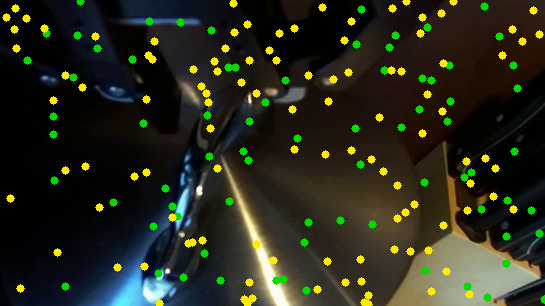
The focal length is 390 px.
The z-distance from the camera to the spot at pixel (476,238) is 298 mm.
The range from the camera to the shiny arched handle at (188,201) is 142 mm.
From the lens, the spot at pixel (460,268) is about 326 mm away.
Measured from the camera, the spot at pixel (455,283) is 344 mm away.
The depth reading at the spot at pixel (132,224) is 150 mm.
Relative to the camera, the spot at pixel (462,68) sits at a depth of 322 mm.
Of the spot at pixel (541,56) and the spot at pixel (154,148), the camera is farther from the spot at pixel (541,56).
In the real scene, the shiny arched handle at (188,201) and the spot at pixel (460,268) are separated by 277 mm, point to point.
